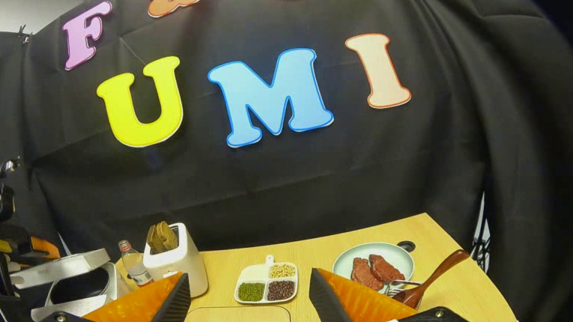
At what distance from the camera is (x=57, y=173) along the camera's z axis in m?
0.672

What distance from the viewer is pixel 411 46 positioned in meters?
0.761

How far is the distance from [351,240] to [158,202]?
660mm

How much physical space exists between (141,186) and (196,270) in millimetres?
427

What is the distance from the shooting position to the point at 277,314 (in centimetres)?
38.7

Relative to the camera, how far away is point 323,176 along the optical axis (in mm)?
802

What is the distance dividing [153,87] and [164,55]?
0.451 ft

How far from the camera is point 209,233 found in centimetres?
79.0

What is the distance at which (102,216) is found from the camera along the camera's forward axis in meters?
0.737

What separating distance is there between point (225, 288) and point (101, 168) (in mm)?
661

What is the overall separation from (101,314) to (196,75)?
778mm

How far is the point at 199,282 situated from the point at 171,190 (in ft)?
1.256

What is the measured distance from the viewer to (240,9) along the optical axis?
2.233ft

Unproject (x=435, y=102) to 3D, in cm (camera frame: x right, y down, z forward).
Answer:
(59.0, -26.2, 79.3)

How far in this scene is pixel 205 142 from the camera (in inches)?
29.17

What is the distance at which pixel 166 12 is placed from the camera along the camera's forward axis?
2.137 ft

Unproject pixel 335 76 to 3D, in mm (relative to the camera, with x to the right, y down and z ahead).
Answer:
(170, -316, 757)

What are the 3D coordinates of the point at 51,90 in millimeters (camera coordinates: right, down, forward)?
(-969, -377, 619)
